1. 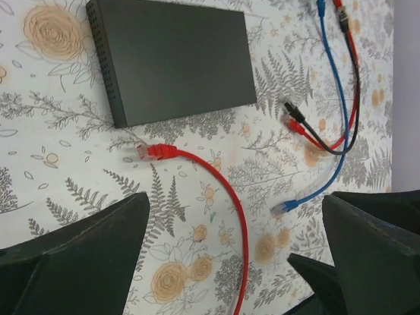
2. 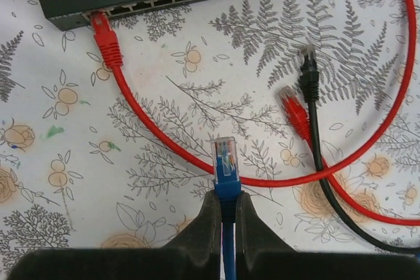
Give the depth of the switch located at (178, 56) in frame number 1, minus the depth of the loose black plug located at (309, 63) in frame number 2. 0.049 m
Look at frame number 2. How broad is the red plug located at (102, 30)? 0.013 m
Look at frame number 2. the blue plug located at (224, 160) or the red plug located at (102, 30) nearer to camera the blue plug
